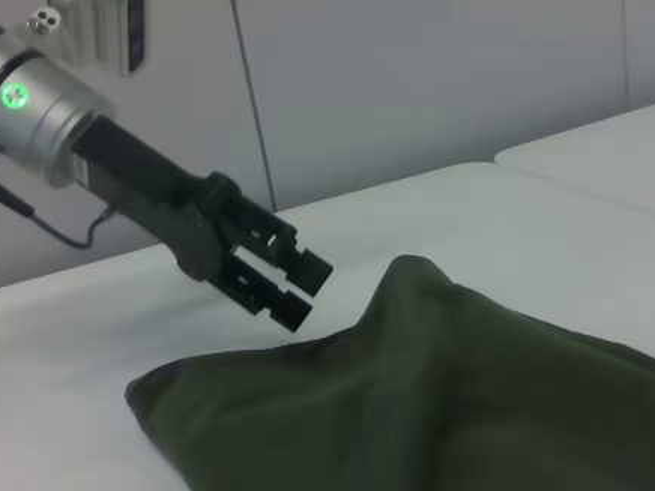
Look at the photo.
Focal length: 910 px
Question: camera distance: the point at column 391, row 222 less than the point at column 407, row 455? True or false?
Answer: false

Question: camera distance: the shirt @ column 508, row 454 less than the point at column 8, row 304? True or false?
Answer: true

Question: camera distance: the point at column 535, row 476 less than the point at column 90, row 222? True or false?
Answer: true

